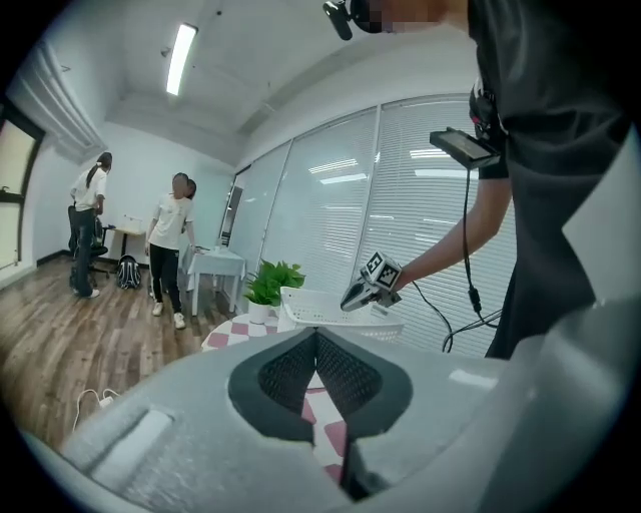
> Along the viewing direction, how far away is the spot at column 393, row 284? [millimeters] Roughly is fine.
366 mm
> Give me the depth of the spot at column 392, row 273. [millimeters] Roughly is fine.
360 mm
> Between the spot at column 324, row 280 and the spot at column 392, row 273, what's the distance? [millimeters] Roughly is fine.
725 mm
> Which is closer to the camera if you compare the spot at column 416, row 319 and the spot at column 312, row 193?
the spot at column 416, row 319
